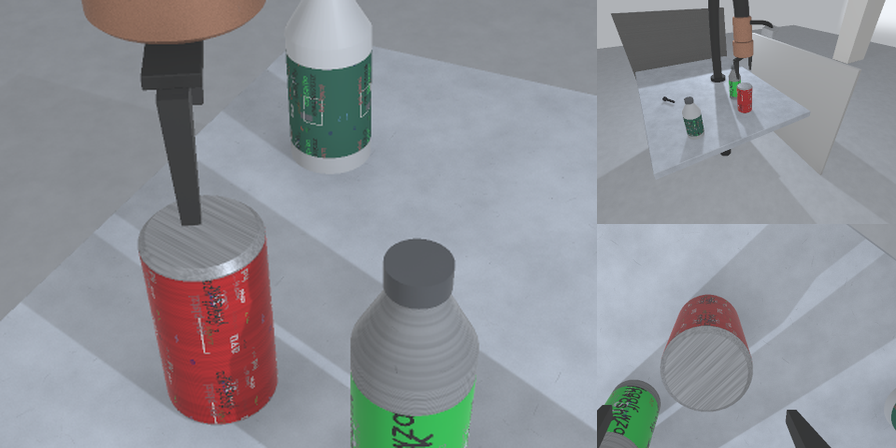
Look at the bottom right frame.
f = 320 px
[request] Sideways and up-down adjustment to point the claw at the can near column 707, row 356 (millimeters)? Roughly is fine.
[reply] 5 millimetres right and 13 millimetres up.
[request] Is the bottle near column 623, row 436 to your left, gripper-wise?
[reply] Yes.
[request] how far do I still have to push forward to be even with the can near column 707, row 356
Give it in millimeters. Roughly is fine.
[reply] Approx. 48 millimetres.
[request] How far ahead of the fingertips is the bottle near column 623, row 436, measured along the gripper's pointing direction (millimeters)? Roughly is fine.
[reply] Approx. 72 millimetres.
